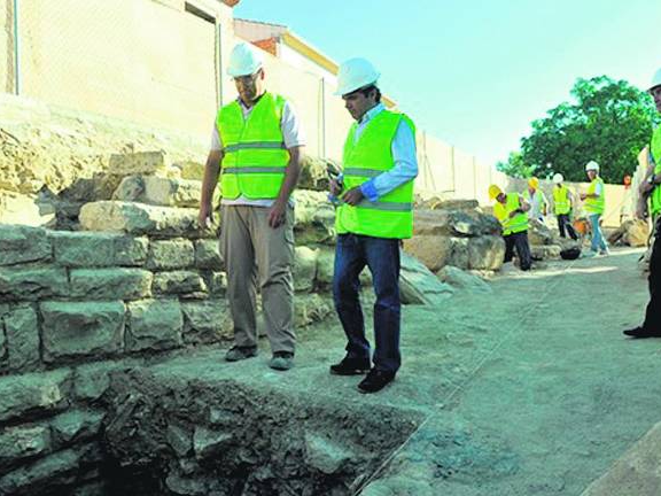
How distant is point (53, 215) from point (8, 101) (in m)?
1.11

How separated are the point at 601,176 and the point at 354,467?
37367 mm

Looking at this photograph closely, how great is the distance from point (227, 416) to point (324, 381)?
22.7 inches

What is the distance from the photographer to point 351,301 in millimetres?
3503

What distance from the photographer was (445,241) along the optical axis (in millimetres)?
7937

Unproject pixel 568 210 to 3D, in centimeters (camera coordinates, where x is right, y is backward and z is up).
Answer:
(541, -1451, 85)

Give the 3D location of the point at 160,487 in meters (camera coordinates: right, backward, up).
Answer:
(-1.05, -3.82, -1.47)

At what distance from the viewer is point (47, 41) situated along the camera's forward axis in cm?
531

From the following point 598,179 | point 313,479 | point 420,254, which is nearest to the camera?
point 313,479

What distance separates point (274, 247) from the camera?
3.76 meters

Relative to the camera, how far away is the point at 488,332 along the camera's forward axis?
190 inches

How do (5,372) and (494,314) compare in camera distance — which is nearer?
(5,372)

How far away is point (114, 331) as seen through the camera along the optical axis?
12.4 ft

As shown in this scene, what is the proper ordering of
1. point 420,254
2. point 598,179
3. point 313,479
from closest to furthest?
point 313,479 → point 420,254 → point 598,179

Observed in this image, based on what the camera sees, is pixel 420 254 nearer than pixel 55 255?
No

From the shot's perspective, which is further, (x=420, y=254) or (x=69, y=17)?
(x=420, y=254)

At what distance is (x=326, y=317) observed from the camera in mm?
5198

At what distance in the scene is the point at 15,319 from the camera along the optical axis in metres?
3.32

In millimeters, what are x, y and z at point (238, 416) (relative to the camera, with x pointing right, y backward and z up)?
(-505, -3415, -918)

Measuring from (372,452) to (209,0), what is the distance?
11.6 meters

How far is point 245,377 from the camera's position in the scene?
3.53 metres

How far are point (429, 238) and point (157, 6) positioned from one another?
4202 millimetres

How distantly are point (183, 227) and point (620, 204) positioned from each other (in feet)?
90.0
